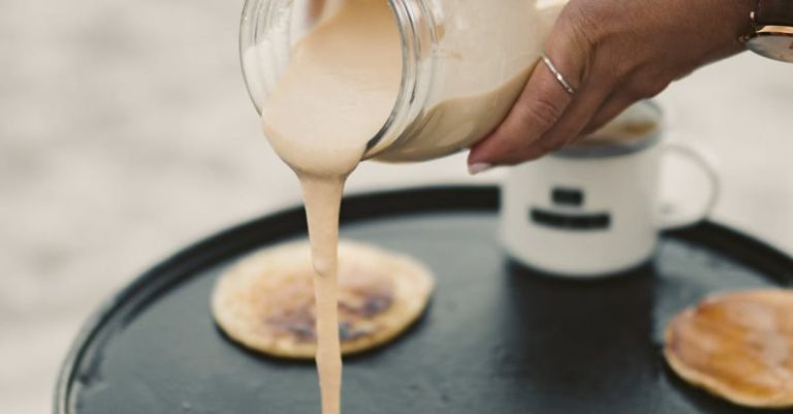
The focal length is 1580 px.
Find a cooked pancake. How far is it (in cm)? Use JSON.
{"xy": [288, 299], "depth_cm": 80.7}
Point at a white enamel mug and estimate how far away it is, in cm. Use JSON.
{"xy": [600, 200], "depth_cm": 79.5}
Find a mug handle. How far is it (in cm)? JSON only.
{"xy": [711, 177], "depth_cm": 82.5}
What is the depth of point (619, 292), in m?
0.805
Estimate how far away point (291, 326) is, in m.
0.780
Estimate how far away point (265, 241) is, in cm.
86.9
